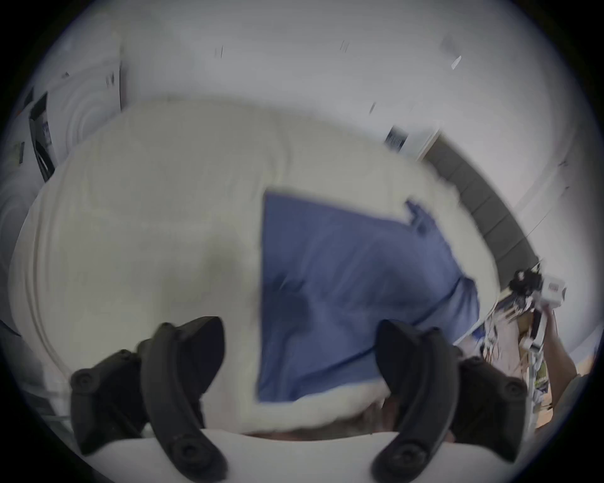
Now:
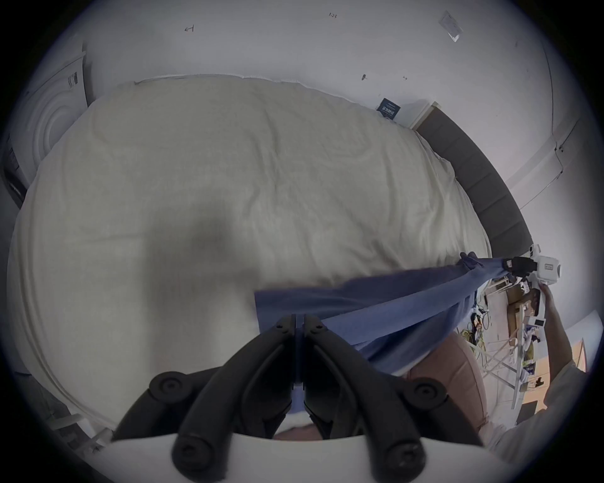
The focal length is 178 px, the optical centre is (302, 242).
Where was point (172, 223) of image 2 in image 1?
[197, 212]
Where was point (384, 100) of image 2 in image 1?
[393, 128]
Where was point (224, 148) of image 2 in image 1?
[245, 163]
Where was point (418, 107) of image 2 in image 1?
[423, 137]
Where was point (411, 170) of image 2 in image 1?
[413, 193]
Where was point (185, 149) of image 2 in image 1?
[213, 161]
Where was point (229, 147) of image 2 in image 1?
[249, 163]
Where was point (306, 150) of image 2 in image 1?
[313, 171]
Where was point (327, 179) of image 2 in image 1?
[329, 194]
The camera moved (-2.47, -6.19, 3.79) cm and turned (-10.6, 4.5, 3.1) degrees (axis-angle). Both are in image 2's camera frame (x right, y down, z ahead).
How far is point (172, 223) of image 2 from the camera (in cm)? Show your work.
In image 1: (197, 212)
Lens distortion: too large to triangulate
Estimated depth ~ 20.3 cm
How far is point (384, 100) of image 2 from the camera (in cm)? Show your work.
In image 1: (393, 128)
Lens distortion: too large to triangulate
Estimated depth ~ 86.9 cm
